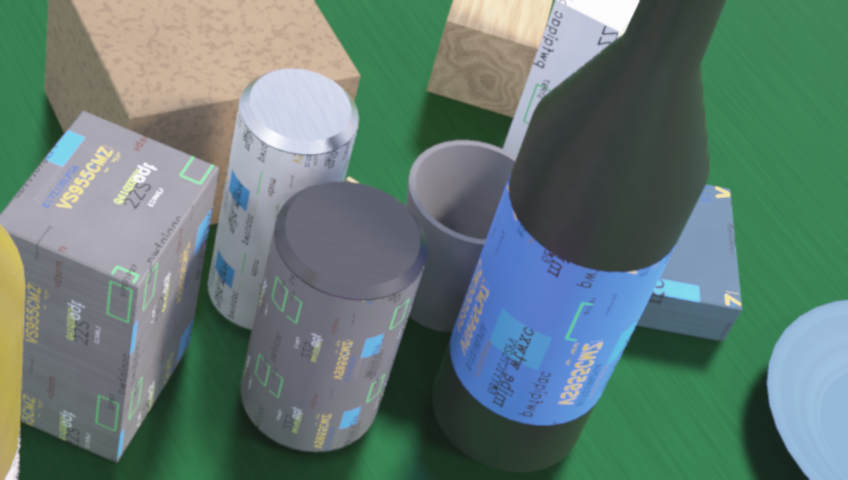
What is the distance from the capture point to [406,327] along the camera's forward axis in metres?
0.799

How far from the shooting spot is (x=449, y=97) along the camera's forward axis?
0.918 metres

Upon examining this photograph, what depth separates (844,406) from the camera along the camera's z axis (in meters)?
0.821

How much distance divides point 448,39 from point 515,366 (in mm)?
255

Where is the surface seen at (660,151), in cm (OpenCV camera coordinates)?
(9.1, -3.4, 60.9)

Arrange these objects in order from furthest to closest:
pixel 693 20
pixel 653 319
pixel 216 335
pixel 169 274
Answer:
1. pixel 653 319
2. pixel 216 335
3. pixel 169 274
4. pixel 693 20

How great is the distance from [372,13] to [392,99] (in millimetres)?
74

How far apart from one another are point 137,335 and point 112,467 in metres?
0.089

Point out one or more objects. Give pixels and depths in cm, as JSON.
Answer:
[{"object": "box", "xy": [107, 278], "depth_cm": 62.2}]

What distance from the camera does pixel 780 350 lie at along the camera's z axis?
816mm

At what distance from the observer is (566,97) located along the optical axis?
24.54 inches

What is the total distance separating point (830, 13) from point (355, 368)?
20.27 inches

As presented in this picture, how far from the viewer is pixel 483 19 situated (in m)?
0.886

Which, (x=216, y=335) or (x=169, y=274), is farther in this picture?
(x=216, y=335)

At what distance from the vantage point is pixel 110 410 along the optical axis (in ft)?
2.245

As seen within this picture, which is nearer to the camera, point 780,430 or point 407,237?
point 407,237

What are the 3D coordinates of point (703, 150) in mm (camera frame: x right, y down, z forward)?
(111, -36, 627)

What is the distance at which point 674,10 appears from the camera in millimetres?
573
